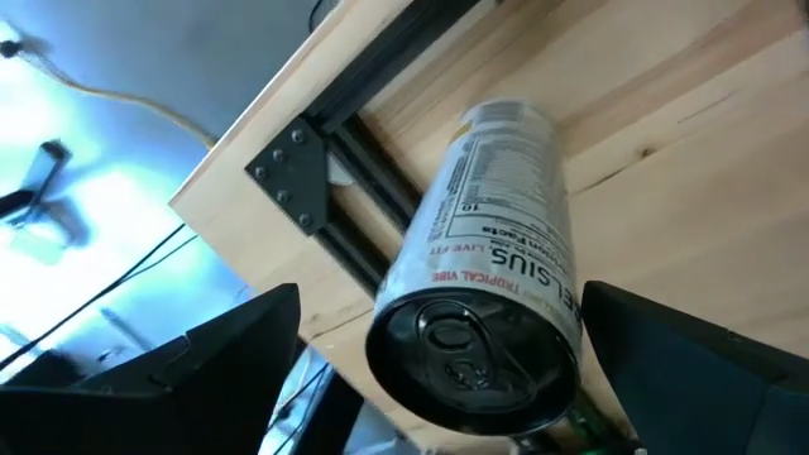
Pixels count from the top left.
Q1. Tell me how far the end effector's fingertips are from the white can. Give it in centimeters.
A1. 1.7 cm

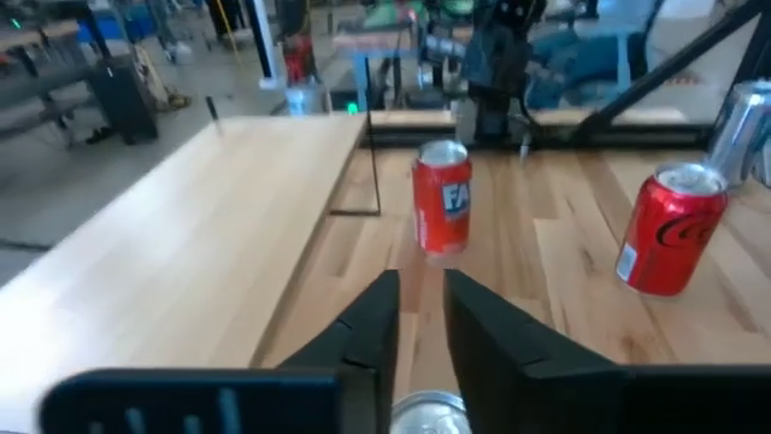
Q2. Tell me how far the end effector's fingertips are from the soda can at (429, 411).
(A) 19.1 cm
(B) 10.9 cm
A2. (B) 10.9 cm

